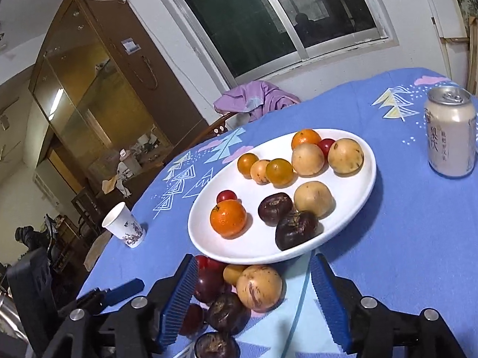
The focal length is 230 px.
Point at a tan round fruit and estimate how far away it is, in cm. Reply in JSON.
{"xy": [259, 287], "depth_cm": 19.1}
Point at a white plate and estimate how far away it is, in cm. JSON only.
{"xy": [255, 245], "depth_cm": 25.4}
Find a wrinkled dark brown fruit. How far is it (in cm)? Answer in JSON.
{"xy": [216, 349], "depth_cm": 17.1}
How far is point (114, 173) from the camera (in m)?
1.691
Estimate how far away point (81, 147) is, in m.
1.502
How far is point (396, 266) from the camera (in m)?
0.166
